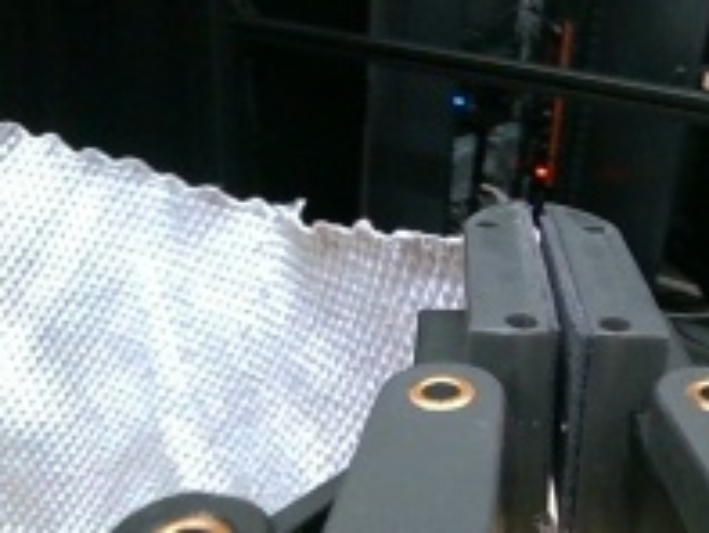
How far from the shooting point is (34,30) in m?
1.27

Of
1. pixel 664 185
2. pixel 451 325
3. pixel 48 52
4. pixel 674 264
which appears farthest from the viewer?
pixel 674 264

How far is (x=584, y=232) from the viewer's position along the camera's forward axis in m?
0.10

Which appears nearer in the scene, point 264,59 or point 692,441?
point 692,441

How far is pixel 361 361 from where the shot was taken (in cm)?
17.8

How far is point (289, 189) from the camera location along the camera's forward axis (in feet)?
5.23

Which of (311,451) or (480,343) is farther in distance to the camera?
(311,451)

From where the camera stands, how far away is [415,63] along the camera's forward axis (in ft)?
4.01

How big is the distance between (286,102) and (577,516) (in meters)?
1.49

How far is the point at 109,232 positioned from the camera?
22.1 cm

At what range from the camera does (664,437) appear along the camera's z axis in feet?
0.22

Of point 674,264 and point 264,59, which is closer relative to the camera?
point 264,59

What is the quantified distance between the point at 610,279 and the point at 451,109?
156.6 cm

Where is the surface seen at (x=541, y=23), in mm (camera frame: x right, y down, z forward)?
(478, -620, 1932)

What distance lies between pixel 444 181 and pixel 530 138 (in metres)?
0.44

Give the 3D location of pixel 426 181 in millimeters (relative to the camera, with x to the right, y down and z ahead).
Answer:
(156, -179, 1646)

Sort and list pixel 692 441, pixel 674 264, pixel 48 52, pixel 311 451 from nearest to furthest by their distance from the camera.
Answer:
pixel 692 441 → pixel 311 451 → pixel 48 52 → pixel 674 264

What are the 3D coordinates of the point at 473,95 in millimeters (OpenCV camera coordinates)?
(280, -399, 1798)

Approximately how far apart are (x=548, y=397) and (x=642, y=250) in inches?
62.64

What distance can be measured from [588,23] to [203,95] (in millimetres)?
945

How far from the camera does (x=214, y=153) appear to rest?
1491mm

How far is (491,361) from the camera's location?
0.08 metres

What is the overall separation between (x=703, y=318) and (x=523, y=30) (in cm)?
86.5
